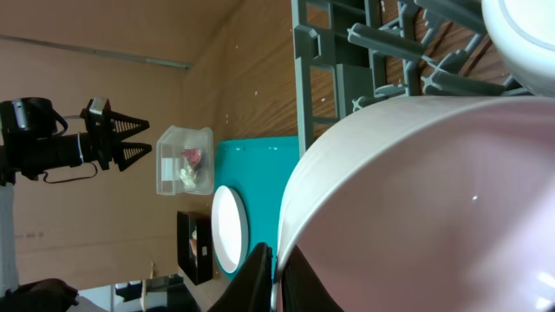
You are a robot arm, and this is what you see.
- the spot at (41, 152) distance from lens: 19.0 inches.
- camera-to-spot at (207, 49) distance: 33.5 inches.
- more remote of the spot at (435, 19) and the spot at (286, 55): The spot at (286, 55).
- the spot at (414, 88) vs the spot at (14, 121) nearer: The spot at (414, 88).
- 3D distance between the spot at (414, 88) and the spot at (435, 19): 2.2 inches.
- the spot at (111, 240) camera distance: 42.1 inches.
